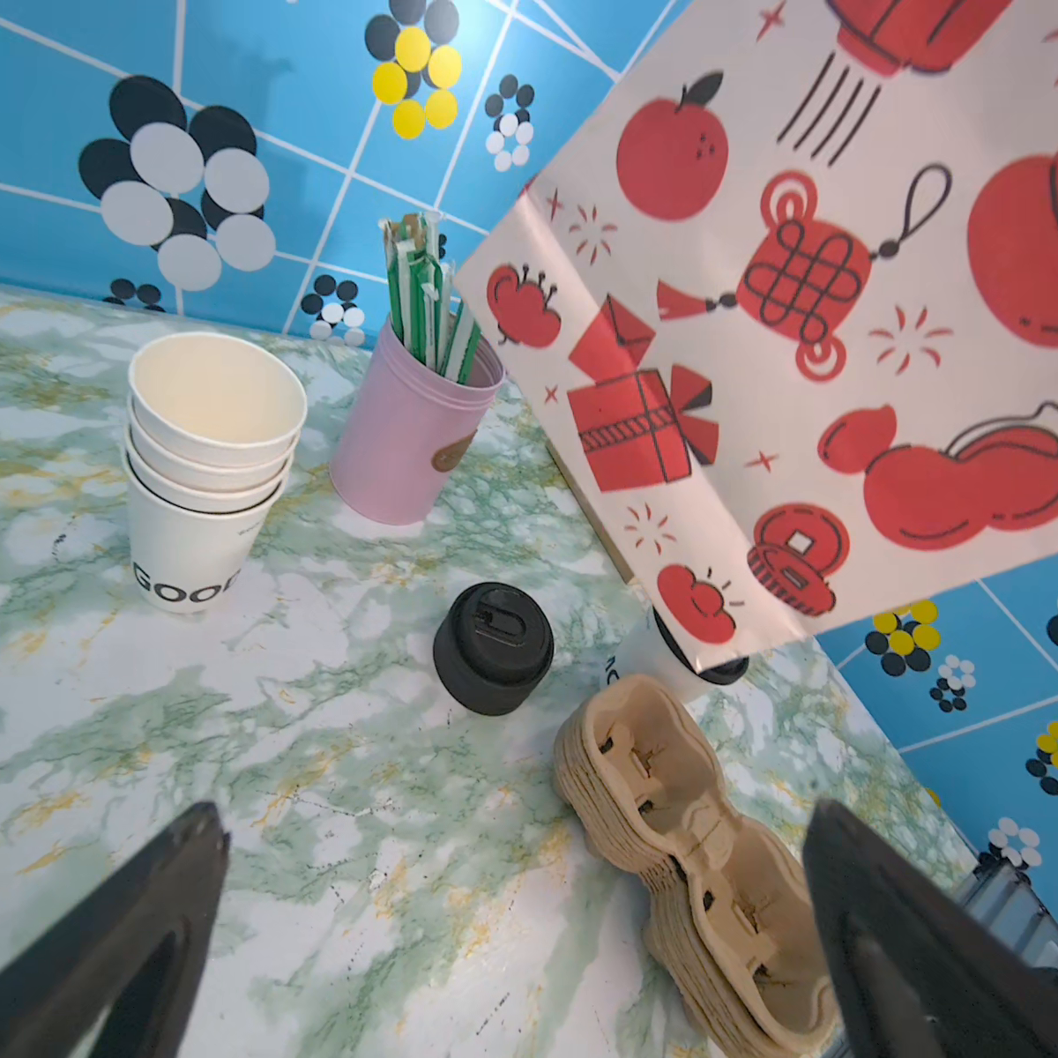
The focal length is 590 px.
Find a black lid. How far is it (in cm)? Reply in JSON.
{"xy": [495, 629], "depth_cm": 45.1}
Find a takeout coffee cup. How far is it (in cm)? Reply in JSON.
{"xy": [213, 394], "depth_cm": 35.7}
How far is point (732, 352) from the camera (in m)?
0.221
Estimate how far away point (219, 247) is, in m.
0.588
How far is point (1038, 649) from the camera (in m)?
0.644
